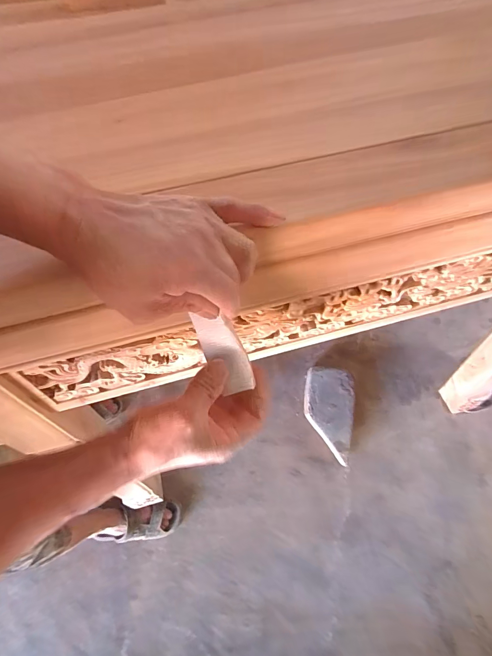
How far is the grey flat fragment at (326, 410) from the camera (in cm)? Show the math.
Opposite edges: (348, 373), (341, 465)
Real span ≈ 29.2 cm
Span in the image = sqrt((348 - 341)^2 + (465 - 373)^2) = 92 px
Focal length ≈ 370 px
Depth = focal length * real span / span in the image = 370 * 29.2 / 92 = 117.4 cm
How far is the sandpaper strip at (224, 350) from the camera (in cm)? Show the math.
Opposite edges: (196, 314), (236, 393)
Real span ≈ 8.0 cm
Span in the image = sqrt((236 - 196)^2 + (393 - 314)^2) = 89 px
Depth = focal length * real span / span in the image = 370 * 8.0 / 89 = 33.3 cm
